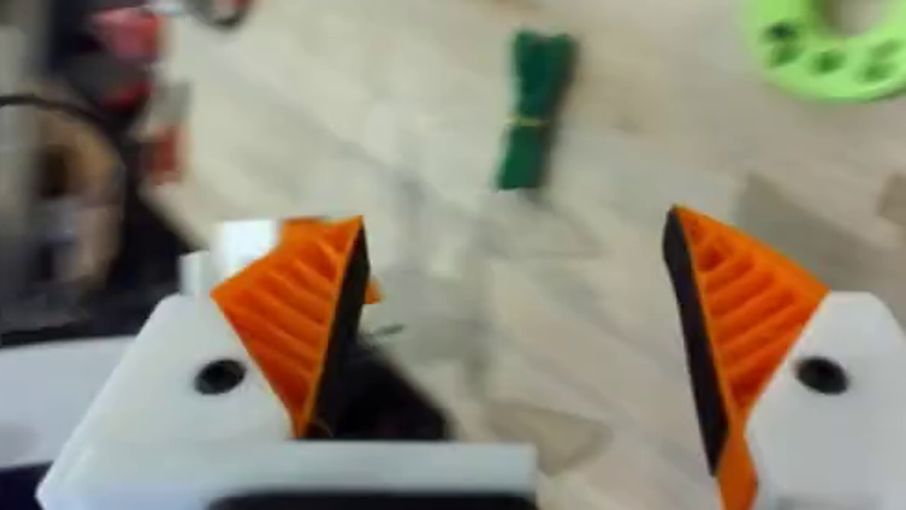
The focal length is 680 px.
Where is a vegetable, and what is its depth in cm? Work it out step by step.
Location: (532, 136)
Endpoints: (528, 189), (546, 34)
Size in the image = √((546 - 528)² + (189 - 34)²) = 156 px
Actual size ≈ 9.4 cm
Depth = focal length × actual size / size in the image = 680 × 9.4 / 156 = 41.0 cm
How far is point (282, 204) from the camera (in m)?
0.659
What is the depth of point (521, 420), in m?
0.456
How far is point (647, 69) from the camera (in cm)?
37.2
